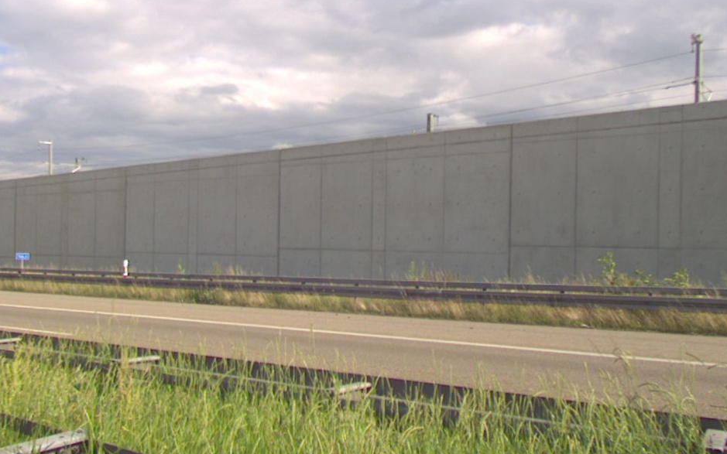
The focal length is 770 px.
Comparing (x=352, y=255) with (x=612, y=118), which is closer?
(x=612, y=118)

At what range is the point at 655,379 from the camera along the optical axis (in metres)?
10.1

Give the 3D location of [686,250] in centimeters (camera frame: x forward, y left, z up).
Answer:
(2308, -913, -66)

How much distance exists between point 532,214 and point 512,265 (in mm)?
1730

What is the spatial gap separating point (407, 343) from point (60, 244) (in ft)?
102

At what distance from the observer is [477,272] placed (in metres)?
26.6

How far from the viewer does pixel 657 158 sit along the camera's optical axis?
77.3 feet

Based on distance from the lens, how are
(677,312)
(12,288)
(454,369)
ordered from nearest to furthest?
(454,369) < (677,312) < (12,288)

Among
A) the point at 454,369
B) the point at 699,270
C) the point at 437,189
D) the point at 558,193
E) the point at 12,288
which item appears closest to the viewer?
the point at 454,369

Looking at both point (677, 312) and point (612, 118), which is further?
point (612, 118)

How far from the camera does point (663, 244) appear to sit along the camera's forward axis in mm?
23419

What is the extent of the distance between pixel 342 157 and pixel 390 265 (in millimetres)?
4546

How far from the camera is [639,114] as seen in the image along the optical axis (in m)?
23.9

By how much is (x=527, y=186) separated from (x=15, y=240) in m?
30.4

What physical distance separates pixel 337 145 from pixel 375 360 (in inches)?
758

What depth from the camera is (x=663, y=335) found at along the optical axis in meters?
16.7

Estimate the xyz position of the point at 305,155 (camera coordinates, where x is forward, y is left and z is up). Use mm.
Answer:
(30859, 2363, 2776)

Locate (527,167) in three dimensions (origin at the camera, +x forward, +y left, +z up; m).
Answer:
(25.74, -5.24, 1.88)

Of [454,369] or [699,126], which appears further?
[699,126]

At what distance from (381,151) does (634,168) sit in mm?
8952

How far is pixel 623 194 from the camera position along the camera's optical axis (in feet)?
78.9

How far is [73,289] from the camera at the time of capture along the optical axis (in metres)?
29.4

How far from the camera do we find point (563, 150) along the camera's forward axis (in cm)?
2510
